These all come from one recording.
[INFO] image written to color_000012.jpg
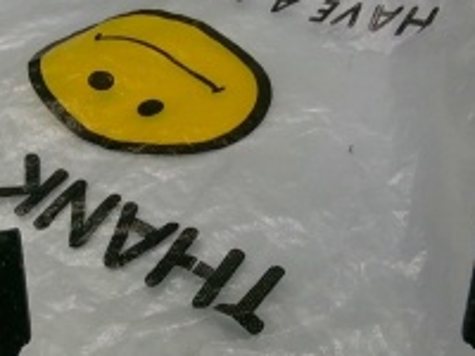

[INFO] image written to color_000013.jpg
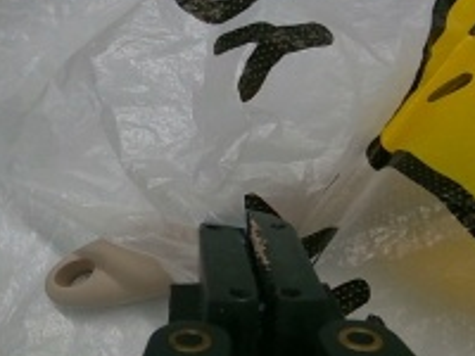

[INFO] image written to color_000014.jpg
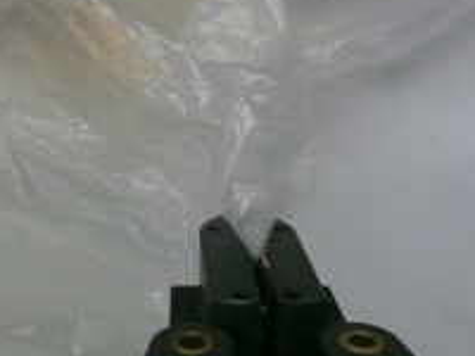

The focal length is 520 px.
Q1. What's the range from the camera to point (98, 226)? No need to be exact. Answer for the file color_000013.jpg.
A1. 0.17 m

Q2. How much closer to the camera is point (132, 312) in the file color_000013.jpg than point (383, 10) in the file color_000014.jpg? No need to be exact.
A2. 0.10 m

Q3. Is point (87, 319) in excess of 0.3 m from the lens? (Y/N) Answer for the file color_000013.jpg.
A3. N

